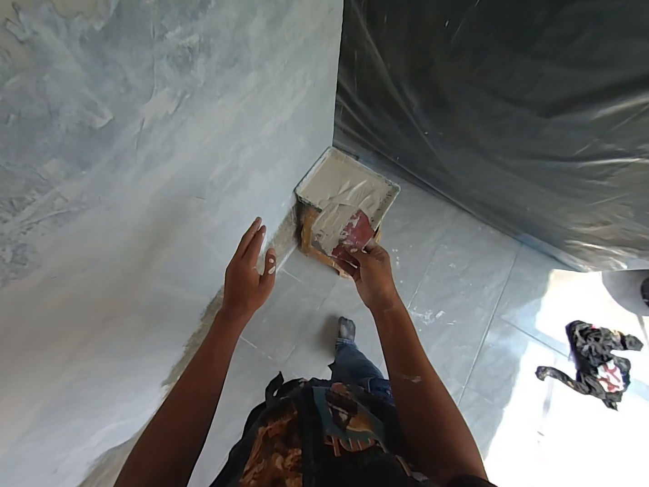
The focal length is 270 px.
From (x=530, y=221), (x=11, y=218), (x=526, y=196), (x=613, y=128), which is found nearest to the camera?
(x=11, y=218)

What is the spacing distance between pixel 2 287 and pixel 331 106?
0.91m

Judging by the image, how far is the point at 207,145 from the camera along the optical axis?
55.6 centimetres

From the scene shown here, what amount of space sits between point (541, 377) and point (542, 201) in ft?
2.68

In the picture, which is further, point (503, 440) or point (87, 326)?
point (503, 440)

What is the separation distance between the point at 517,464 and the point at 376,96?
5.489 ft

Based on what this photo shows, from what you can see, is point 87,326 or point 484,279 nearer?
point 87,326

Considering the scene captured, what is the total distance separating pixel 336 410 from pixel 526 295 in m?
1.48

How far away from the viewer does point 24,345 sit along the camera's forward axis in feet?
1.44

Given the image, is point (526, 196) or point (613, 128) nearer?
point (613, 128)

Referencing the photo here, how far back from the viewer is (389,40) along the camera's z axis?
2.885ft

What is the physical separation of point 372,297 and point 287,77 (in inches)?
22.07

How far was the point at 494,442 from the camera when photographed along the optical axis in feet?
4.00

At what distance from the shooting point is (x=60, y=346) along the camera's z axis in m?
0.51

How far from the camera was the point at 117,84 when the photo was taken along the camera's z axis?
0.36m

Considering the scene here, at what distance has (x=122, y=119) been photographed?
1.283 ft

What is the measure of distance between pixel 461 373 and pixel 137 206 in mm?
1456

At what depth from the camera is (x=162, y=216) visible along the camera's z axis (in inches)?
21.83

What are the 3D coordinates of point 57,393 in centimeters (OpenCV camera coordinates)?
(-55.2, 30.9, 56.7)

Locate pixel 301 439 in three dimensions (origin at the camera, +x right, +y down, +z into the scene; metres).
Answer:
(-0.029, 0.243, 0.342)

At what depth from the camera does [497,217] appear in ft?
4.79

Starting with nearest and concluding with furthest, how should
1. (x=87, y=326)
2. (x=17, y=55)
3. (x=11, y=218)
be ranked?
(x=17, y=55)
(x=11, y=218)
(x=87, y=326)

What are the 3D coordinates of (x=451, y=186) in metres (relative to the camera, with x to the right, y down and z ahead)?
(0.668, -0.299, 1.450)
